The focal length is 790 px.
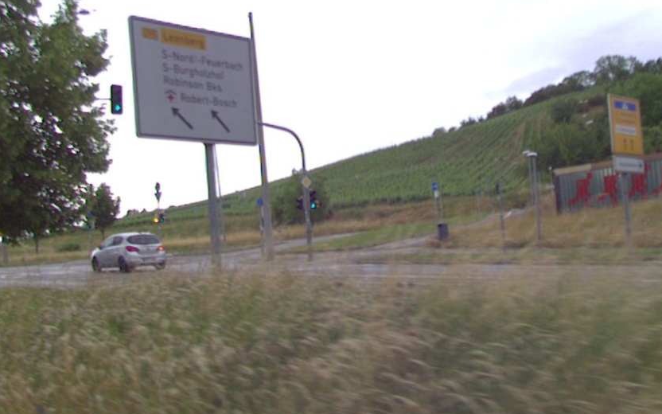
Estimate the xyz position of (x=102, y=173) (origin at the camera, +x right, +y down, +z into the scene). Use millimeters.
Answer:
(-4737, -663, 16815)

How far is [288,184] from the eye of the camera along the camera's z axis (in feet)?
240

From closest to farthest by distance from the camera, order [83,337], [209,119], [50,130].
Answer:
1. [83,337]
2. [209,119]
3. [50,130]

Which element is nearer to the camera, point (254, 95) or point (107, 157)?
point (254, 95)

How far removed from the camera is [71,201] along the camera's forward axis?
16.3 meters

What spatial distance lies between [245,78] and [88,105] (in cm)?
530

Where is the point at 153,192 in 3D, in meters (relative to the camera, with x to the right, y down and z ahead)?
(-11.22, -0.85, 51.15)

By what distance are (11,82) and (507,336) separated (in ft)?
42.7

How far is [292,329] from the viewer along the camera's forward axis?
5.67 m

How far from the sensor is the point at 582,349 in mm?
4853

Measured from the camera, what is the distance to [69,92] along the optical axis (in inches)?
635

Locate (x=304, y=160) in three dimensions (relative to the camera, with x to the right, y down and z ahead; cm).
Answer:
(-114, -198, 3523)

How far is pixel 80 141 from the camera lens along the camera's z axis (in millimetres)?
16393

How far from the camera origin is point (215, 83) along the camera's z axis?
13.0 metres

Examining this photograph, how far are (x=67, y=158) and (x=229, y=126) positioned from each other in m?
4.95

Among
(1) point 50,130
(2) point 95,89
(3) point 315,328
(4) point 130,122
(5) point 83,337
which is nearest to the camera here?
(3) point 315,328

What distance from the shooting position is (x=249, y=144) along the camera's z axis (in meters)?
13.3

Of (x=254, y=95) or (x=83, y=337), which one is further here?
(x=254, y=95)

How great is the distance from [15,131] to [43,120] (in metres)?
0.90

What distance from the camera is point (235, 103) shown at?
13.3 m

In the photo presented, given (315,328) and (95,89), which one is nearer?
(315,328)

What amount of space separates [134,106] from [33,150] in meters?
4.99

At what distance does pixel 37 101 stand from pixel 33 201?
1878mm
